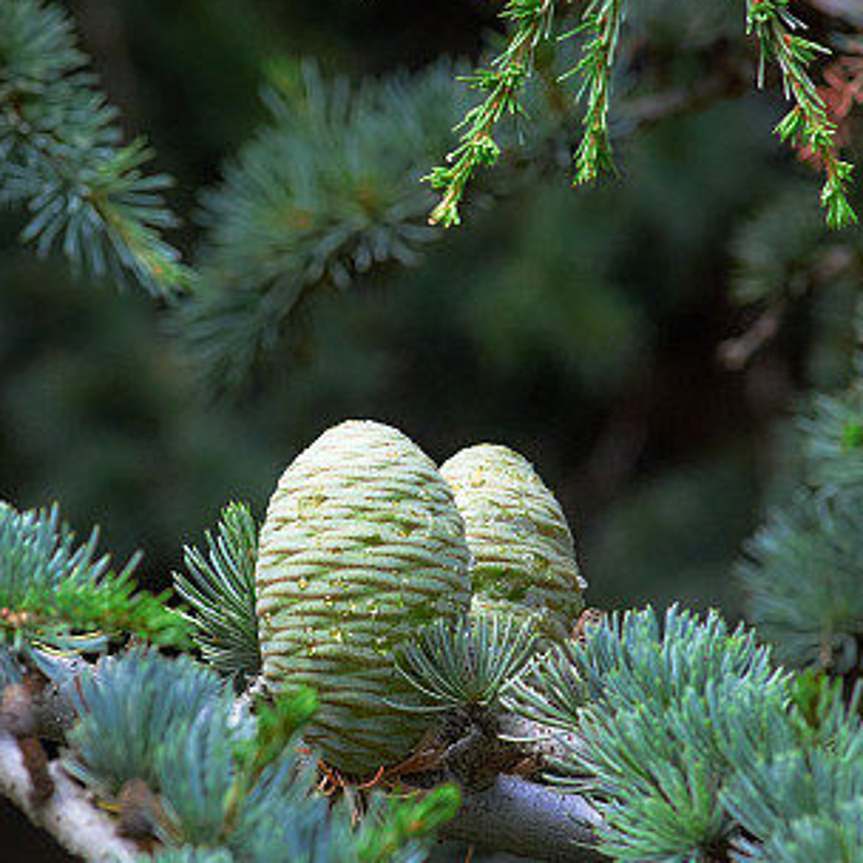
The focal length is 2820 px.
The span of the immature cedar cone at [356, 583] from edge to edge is 4.1 centimetres.
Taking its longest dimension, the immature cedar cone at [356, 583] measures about 7.0 centimetres.
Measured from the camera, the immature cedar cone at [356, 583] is 55.1 centimetres away.
